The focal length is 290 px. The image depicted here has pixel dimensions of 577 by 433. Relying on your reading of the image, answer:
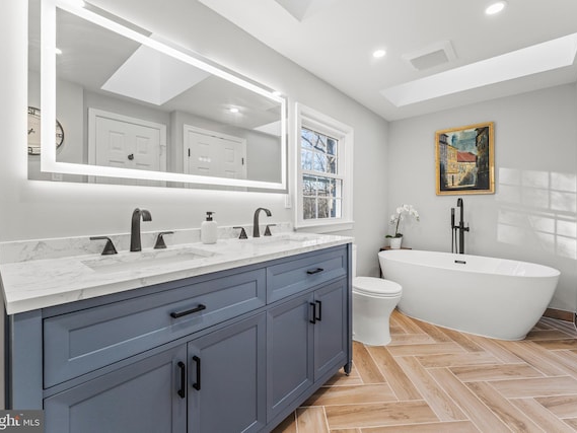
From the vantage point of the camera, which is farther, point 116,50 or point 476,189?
point 476,189

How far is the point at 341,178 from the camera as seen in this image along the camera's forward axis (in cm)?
322

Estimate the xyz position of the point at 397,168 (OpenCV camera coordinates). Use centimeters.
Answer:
(156, -68, 407)

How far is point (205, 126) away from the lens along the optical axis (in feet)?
6.05

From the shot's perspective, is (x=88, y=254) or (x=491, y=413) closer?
(x=88, y=254)

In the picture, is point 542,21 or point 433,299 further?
point 433,299

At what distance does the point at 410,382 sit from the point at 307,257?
3.93ft

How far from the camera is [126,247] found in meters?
1.46

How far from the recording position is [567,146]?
114 inches

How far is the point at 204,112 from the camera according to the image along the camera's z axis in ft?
6.03

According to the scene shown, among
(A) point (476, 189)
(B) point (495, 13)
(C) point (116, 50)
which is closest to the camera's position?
(C) point (116, 50)

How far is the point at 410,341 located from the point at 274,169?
1913 millimetres

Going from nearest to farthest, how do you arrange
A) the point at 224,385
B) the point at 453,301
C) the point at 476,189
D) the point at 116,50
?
the point at 224,385
the point at 116,50
the point at 453,301
the point at 476,189

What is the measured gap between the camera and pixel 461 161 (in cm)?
352

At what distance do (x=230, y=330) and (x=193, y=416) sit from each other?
0.31 m

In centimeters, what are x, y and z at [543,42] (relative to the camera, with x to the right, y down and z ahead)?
(201, -137, 220)

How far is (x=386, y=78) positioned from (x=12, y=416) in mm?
3243

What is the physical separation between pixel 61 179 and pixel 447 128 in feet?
13.0

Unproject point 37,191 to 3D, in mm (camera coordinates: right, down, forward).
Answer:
(-1052, -107, 1245)

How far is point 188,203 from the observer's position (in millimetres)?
1744

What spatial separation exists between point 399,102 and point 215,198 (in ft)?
9.21

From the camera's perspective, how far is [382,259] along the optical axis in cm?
323

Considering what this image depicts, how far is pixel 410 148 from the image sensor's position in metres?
3.94
